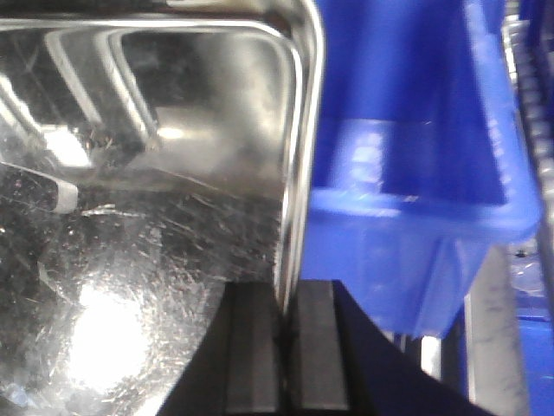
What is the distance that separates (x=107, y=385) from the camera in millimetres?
143

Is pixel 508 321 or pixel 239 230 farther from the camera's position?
pixel 508 321

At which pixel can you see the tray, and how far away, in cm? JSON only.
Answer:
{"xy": [407, 165], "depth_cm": 51.4}

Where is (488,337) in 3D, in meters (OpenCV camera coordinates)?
(0.166, 0.113, 0.338)

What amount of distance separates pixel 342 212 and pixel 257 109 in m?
0.085

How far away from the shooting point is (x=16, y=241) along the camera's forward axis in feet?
0.607

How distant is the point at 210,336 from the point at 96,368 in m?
0.077

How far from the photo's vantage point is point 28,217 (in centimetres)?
19.2

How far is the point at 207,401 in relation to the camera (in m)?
0.074

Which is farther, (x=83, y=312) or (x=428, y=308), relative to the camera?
(x=428, y=308)

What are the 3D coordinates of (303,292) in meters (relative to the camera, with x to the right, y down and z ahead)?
(0.007, 0.025, 0.109)

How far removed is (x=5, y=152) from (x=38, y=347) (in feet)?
0.334

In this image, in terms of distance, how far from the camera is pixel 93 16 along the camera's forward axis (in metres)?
0.203

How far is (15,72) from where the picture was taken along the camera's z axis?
21.3cm

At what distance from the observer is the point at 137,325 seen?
0.150 m

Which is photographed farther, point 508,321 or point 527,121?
point 527,121

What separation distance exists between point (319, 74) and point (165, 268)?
0.308 ft

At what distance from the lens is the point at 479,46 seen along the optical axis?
1.145ft
